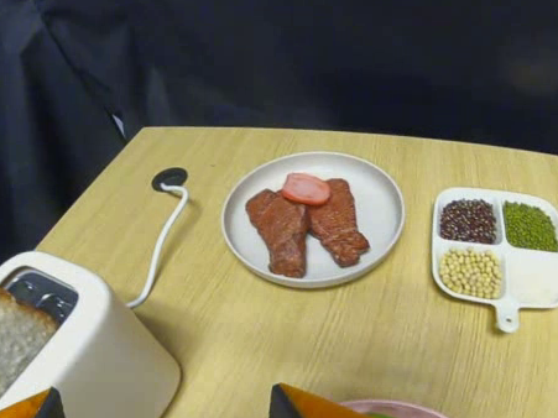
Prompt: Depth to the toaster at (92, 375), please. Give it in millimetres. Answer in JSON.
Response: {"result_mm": 214}

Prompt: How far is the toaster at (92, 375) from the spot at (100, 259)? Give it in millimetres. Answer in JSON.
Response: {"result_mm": 304}

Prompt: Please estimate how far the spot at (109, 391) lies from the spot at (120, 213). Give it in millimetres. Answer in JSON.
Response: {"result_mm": 373}

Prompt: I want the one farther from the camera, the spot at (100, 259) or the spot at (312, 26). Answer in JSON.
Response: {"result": "spot at (312, 26)"}

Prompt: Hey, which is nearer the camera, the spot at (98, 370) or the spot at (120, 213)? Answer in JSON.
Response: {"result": "spot at (98, 370)"}

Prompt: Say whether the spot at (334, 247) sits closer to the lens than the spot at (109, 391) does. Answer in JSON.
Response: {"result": false}

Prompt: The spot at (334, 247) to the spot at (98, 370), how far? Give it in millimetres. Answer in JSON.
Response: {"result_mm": 277}

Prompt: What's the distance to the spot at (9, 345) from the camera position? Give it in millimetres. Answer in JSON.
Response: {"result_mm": 181}

